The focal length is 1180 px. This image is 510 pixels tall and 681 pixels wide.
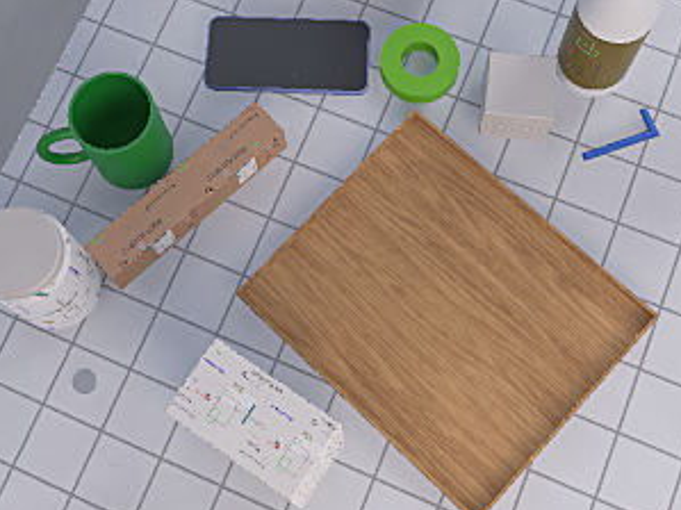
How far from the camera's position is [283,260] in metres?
0.97

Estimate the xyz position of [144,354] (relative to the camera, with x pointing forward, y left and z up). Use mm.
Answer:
(958, 159, -80)

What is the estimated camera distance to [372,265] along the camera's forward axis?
0.97 m

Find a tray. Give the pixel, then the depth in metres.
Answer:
(447, 313), 0.959 metres

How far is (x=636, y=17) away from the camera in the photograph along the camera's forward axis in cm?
86.2

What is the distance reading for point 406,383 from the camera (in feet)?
3.10

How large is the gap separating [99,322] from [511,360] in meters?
0.33

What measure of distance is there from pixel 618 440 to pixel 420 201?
24.1cm

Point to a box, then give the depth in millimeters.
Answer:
[258, 422], 788 millimeters

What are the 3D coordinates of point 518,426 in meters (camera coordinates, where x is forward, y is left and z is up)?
(0.937, -0.137, -0.132)

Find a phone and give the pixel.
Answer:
[288,55]

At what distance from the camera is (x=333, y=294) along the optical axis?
0.96 metres

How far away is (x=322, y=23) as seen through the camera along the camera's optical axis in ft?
3.33

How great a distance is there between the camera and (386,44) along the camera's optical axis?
1.00 meters

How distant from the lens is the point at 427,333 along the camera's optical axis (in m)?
0.95

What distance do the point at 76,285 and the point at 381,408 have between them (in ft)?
0.84
